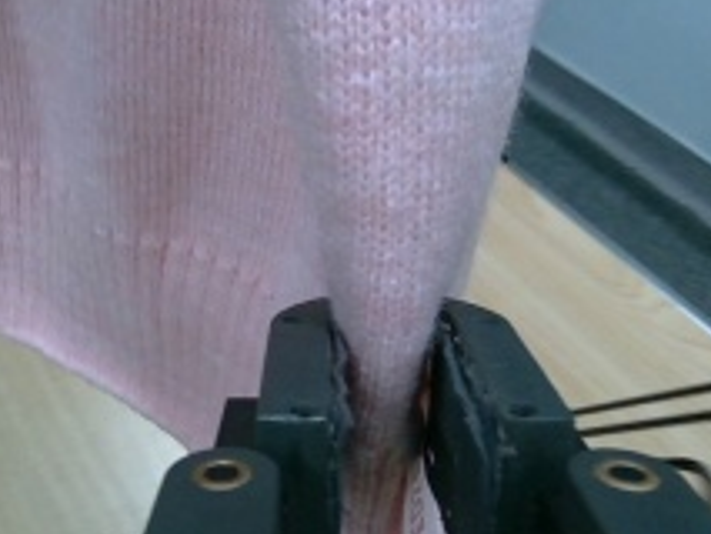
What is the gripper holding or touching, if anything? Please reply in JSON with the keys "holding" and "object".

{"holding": true, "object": "pink knitted fabric"}

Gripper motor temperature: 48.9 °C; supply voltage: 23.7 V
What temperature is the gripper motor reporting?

48.9 °C

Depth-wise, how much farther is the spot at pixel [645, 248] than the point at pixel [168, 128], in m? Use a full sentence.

The additional distance from the camera to the spot at pixel [645, 248], beyond the point at pixel [168, 128], is 1.20 m.

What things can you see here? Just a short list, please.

Pink knitted fabric, dark gripper fingers, light wood-look surface, thin dark cables or wires

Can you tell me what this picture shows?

A dark two-fingered gripper pinches a piece of pale pink knitted fabric above a light wood-look surface.

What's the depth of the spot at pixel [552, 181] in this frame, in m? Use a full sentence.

The spot at pixel [552, 181] is at a depth of 1.46 m.

